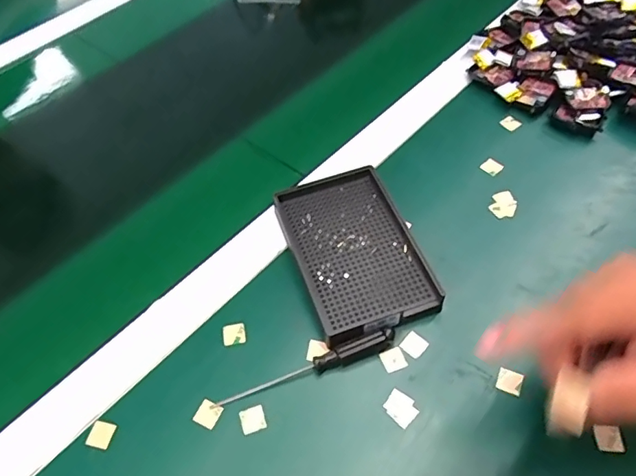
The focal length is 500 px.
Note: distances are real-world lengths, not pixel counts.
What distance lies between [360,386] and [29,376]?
0.29 metres

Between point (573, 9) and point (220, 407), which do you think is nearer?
point (220, 407)

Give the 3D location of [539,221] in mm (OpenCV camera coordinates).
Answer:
(184, -14, 416)

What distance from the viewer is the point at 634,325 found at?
24.1 cm

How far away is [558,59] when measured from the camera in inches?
19.88

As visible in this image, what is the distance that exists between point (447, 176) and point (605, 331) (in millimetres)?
226

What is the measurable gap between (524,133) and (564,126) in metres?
0.04

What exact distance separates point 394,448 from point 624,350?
5.76 inches

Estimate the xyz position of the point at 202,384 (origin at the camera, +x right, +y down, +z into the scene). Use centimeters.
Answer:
(-8.0, 10.2, 34.9)

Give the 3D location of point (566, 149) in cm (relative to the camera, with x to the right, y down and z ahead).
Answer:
(22.9, -8.1, 46.3)

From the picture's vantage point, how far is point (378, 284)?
1.222ft

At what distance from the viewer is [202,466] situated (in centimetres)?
31.8

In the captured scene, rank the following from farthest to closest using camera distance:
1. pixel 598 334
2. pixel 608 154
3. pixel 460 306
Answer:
pixel 608 154 > pixel 460 306 > pixel 598 334

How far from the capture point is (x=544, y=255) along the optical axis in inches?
15.74

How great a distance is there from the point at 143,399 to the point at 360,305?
164mm

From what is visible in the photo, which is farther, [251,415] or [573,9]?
[573,9]

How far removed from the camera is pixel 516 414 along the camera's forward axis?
328 mm

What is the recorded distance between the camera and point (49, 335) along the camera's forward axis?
454mm

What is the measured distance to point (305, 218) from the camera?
411 millimetres

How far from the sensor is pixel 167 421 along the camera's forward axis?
0.34m

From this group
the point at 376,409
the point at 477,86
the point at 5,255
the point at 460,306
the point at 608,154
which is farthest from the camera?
the point at 5,255

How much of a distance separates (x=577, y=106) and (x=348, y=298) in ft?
0.96

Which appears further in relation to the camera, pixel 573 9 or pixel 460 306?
pixel 573 9
